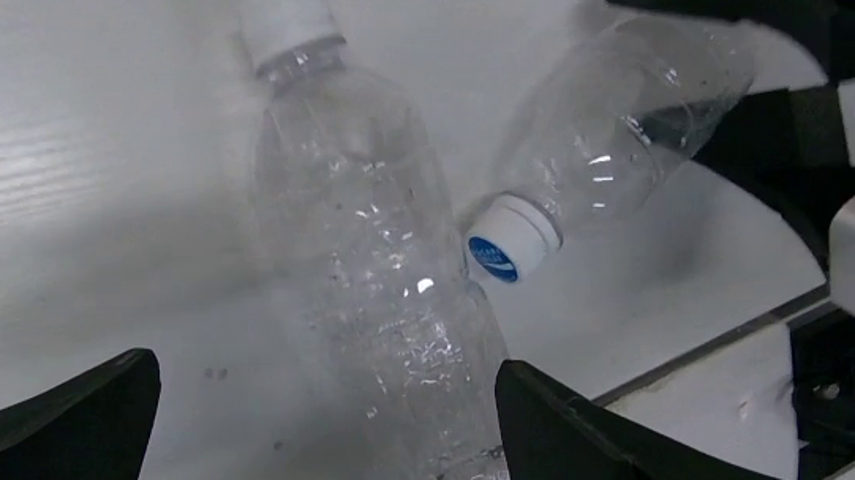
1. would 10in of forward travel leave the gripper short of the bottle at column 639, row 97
No.
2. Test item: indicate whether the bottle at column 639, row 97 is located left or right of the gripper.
Right.
